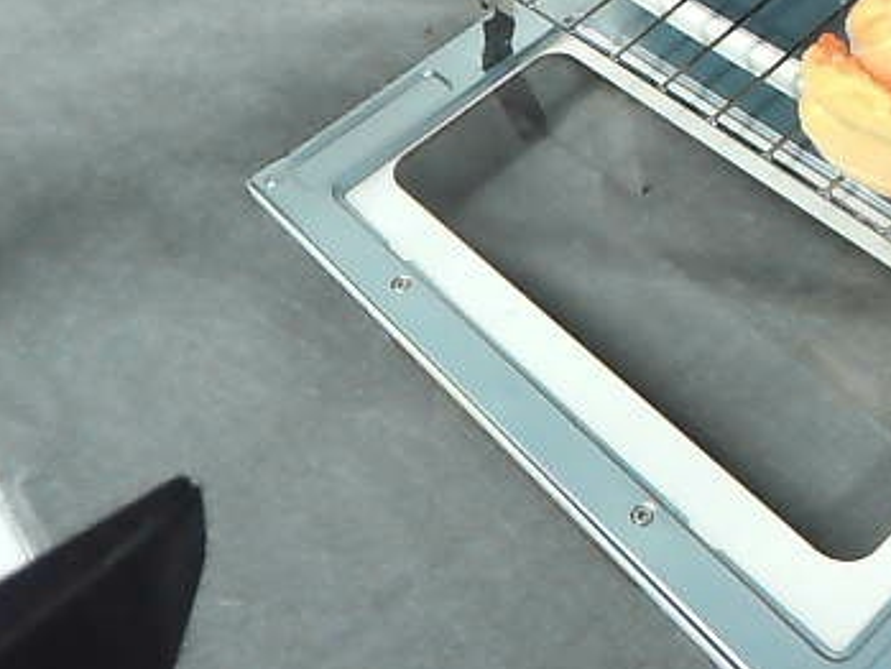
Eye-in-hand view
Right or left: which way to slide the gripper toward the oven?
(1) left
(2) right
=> (2)
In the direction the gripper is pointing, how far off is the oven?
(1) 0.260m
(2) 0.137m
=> (1)
